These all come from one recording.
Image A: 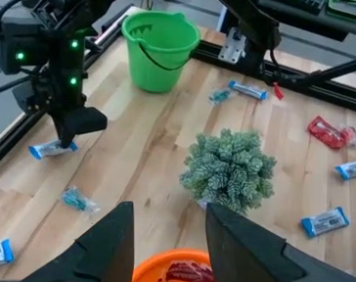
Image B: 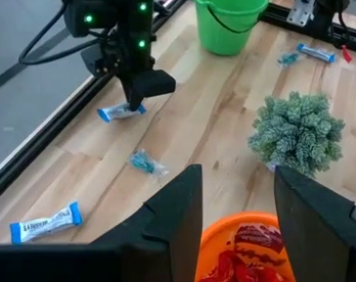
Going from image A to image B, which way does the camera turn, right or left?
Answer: Left
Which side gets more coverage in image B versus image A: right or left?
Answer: Left
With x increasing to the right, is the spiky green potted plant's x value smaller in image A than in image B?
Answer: Yes
